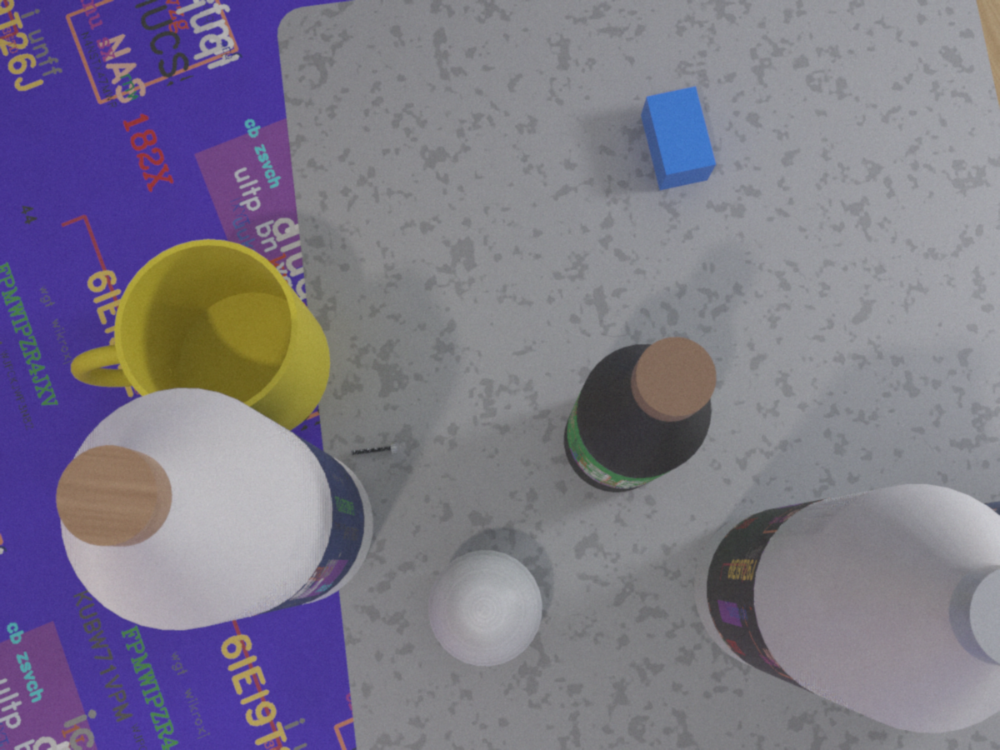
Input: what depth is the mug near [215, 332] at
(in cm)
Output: I'd say 65.9 centimeters.
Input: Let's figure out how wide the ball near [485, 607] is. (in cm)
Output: roughly 5.9 centimeters
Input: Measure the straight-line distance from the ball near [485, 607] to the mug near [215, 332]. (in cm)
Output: 22.8 centimeters
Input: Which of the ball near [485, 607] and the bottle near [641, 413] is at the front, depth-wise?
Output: That's the bottle.
